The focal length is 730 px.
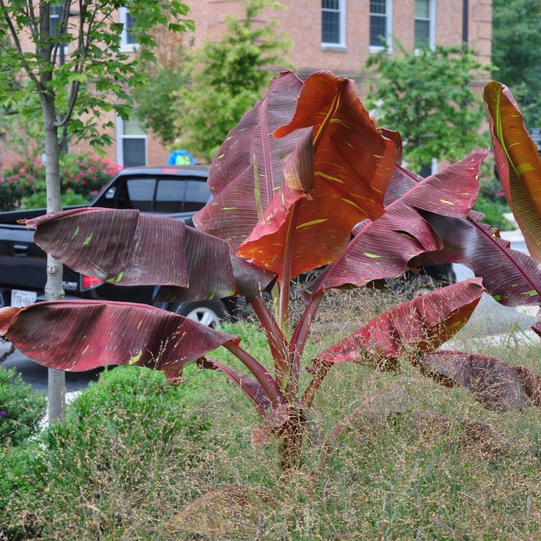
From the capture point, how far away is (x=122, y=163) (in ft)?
82.0

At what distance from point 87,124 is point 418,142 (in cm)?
1531

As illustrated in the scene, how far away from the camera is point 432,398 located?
11.9 ft

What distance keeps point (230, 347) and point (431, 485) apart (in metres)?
1.21

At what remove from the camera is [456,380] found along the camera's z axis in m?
3.77

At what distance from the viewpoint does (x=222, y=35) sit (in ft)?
71.5

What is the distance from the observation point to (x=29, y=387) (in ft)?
16.1

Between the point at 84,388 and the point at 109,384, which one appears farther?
the point at 84,388

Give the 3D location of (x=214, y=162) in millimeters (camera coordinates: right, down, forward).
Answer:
(-357, -690, 4703)

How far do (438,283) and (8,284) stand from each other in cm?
444

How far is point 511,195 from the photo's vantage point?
446 centimetres

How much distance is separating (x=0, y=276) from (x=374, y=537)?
510 centimetres

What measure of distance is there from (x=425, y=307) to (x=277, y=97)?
1871 millimetres

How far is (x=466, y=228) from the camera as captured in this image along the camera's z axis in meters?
4.65

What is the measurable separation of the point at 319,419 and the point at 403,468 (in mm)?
558

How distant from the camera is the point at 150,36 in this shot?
534cm

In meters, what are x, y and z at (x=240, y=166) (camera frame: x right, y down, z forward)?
(-0.18, -0.65, 4.59)

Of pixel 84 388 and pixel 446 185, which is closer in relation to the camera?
pixel 446 185

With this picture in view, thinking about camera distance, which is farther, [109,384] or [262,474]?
[109,384]

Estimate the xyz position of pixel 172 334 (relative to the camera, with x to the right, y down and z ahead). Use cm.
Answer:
(-49, 32, 364)

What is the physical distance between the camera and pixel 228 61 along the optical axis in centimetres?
1905

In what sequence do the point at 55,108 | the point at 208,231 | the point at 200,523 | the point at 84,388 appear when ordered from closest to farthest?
the point at 200,523
the point at 208,231
the point at 55,108
the point at 84,388

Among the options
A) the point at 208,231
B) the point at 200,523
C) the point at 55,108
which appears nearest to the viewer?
the point at 200,523
